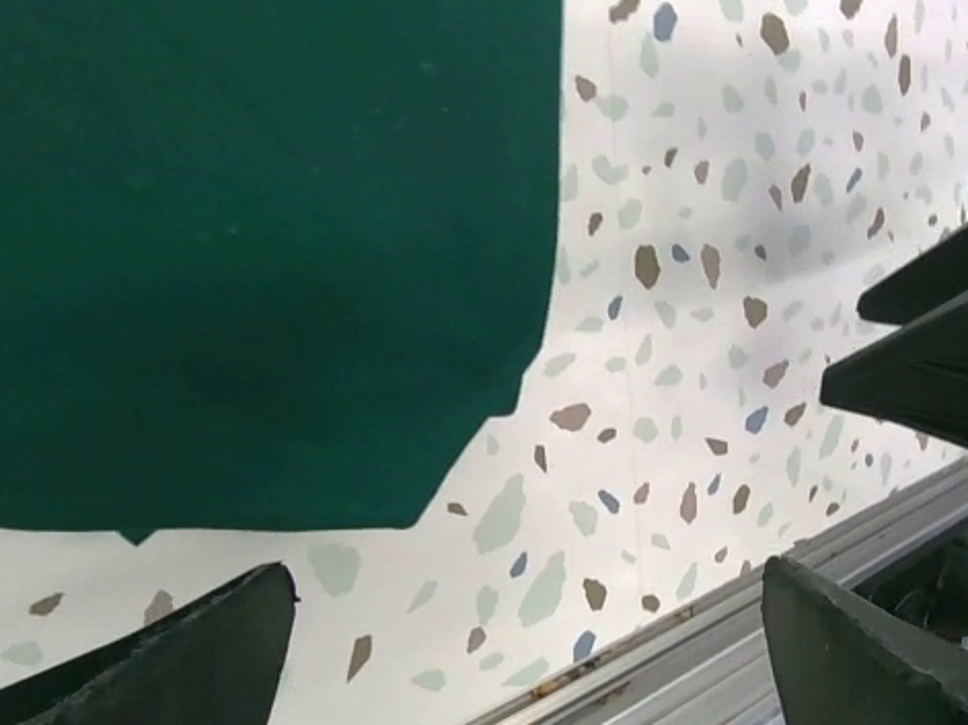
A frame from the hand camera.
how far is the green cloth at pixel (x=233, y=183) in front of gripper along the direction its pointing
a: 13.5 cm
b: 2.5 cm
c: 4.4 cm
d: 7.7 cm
a
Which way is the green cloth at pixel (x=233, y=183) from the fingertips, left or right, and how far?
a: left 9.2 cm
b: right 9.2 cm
a
